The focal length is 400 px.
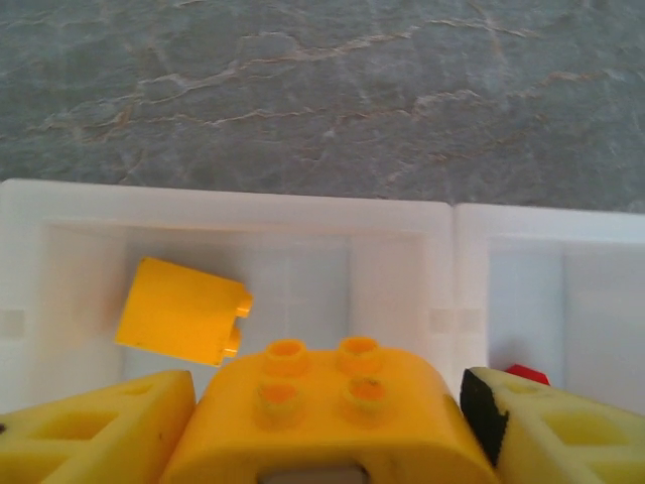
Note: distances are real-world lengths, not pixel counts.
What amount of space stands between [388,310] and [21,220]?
11.1 centimetres

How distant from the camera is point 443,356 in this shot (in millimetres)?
114

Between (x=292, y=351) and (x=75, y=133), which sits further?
(x=75, y=133)

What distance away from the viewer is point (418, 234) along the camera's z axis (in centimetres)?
11.5

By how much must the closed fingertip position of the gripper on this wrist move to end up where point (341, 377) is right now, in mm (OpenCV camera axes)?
(3, -9, -17)

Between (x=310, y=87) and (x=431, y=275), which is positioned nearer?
(x=431, y=275)

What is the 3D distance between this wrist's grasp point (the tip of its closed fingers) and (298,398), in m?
0.03

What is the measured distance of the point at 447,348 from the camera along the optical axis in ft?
0.38

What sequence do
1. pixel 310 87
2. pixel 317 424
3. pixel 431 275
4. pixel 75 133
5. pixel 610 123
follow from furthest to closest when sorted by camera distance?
pixel 610 123 → pixel 310 87 → pixel 75 133 → pixel 431 275 → pixel 317 424

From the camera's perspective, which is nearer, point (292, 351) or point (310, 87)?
point (292, 351)

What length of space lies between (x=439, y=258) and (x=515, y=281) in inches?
4.46

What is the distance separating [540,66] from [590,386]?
0.17 meters

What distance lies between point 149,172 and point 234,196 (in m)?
0.09

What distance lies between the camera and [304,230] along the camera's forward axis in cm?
11.2

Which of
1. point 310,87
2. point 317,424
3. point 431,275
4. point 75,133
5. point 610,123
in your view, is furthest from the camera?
point 610,123

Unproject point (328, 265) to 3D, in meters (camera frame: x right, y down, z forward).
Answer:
(0.005, 0.011, 0.186)

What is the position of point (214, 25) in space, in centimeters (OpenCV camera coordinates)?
(-4.9, -10.3, 18.6)

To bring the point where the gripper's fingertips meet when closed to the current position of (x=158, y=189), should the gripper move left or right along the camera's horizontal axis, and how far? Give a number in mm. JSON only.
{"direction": "left", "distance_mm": 42}

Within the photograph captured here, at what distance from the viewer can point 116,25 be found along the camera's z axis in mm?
178

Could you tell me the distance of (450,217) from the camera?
4.61 inches

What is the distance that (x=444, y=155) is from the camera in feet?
0.68

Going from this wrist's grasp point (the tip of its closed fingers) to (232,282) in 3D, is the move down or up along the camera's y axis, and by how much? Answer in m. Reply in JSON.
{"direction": "up", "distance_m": 0.020}

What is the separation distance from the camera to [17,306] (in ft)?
0.31

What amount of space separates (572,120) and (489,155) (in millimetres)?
59

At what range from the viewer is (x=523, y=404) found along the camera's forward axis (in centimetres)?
7.1

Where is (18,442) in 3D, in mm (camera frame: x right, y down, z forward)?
(-48, 32, 63)

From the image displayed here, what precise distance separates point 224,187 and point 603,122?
0.711ft
